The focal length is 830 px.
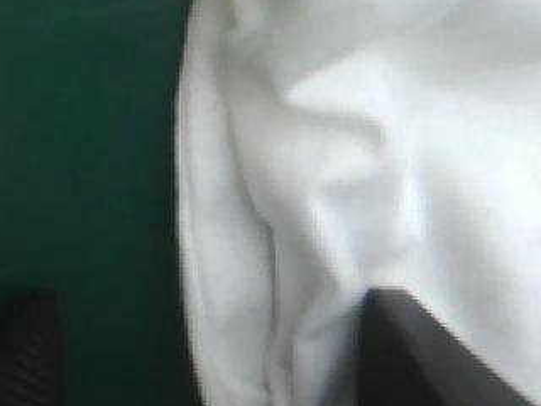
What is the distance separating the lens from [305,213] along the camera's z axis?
4.39 inches

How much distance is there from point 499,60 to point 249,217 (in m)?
0.041

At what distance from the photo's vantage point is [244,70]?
0.363 feet

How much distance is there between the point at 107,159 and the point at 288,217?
0.027 meters

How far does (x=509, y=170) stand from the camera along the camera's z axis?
123mm

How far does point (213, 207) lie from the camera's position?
0.381ft

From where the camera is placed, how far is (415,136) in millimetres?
119

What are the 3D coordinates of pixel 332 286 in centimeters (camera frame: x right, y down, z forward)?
(0.8, 1.1, 11.5)

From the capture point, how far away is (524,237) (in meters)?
0.124

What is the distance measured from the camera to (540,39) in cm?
11.4

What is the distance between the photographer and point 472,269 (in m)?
0.124

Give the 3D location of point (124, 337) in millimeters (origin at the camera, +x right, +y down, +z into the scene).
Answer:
(-22, 20, 125)

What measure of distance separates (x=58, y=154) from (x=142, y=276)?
0.022 metres

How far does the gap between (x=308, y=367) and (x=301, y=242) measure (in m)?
0.018

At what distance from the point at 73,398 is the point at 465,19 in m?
0.078

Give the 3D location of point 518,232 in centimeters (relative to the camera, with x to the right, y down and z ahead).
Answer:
(3.5, 0.4, 12.3)

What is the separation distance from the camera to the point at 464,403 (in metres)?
0.089

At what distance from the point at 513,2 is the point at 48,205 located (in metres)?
0.069
